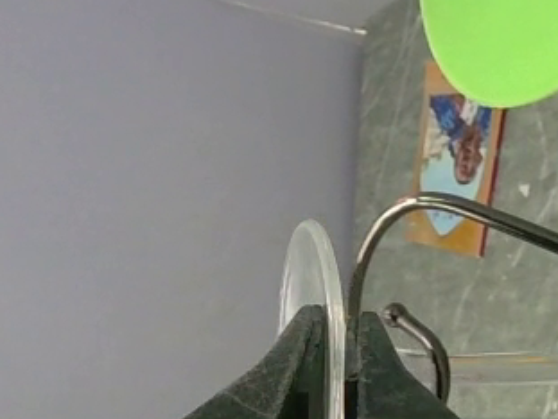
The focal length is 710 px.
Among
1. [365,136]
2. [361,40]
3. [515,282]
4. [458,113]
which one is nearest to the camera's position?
[515,282]

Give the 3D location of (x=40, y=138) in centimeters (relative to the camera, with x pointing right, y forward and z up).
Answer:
(-25.8, 81.1, 7.7)

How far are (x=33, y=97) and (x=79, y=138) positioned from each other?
0.064 metres

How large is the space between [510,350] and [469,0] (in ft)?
1.720

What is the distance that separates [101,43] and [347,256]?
15.40 inches

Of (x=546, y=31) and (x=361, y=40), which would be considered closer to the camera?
(x=546, y=31)

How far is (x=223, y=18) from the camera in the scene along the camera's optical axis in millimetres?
908

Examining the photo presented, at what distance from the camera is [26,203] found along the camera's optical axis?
2.618 feet

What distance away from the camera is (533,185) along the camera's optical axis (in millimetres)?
598

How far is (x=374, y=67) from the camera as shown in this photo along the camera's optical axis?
0.898m

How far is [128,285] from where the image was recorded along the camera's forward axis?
0.828 m

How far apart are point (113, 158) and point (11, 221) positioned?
0.129m

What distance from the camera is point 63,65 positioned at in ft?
2.719

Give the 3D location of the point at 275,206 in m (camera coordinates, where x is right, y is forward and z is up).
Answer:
(-0.003, 0.907, 0.003)

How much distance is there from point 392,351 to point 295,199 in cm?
80.7

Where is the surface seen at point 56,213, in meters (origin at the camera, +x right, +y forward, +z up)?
(-0.241, 0.809, -0.006)

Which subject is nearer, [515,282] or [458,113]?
[515,282]

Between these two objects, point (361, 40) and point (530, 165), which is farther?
point (361, 40)

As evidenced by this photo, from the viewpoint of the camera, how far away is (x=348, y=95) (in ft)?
3.164

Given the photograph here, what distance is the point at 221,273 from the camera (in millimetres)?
870

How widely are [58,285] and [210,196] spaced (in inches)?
7.92

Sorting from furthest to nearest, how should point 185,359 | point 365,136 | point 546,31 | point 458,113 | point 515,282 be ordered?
point 365,136 → point 185,359 → point 458,113 → point 515,282 → point 546,31

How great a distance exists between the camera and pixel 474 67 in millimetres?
135
